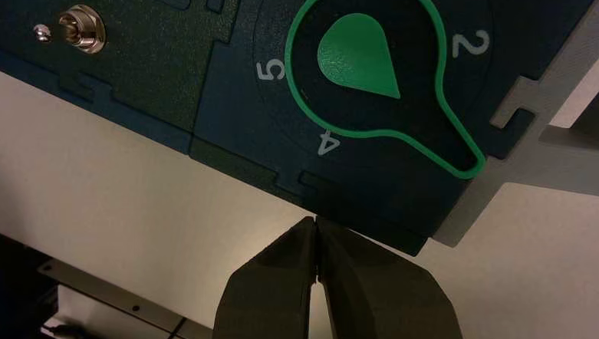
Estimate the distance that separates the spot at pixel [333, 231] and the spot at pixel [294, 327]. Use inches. 2.0 inches
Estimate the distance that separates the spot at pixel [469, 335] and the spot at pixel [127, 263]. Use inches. 11.6 inches
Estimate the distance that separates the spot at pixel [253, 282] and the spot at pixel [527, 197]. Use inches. 7.5 inches
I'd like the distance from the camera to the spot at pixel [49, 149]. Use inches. 10.6 inches
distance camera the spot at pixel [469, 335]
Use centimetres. 24.3 centimetres
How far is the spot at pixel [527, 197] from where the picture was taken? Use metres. 0.198 metres
